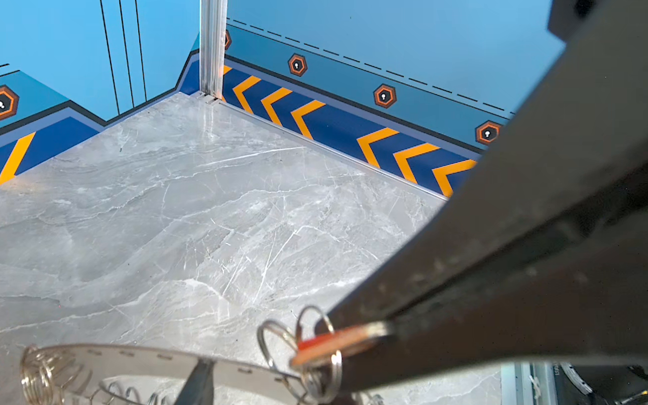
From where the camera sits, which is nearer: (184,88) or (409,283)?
(409,283)

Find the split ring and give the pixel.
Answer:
(315, 376)

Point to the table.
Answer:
(161, 216)

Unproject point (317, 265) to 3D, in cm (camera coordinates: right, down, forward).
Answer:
(-1.4, 8.2, 48.2)

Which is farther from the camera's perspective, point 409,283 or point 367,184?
point 367,184

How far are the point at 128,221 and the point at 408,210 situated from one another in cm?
46.2

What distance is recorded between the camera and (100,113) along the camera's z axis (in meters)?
0.546

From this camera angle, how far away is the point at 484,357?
56 millimetres

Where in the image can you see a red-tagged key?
[320,343]

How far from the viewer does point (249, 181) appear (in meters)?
0.571

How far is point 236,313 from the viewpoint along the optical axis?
0.396 metres

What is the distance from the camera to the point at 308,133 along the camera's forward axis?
0.802 meters

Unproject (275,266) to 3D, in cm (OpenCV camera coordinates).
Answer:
(-6.9, 8.2, 46.0)

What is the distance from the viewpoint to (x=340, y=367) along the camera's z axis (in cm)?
7.0

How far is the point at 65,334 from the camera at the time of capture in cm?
32.0

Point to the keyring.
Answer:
(119, 358)

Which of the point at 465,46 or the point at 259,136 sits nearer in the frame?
the point at 465,46

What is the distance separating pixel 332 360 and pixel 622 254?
1.86 inches

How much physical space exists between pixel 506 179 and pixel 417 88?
2.175ft

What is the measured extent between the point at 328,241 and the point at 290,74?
1.312ft

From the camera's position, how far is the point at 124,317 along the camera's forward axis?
0.351 metres
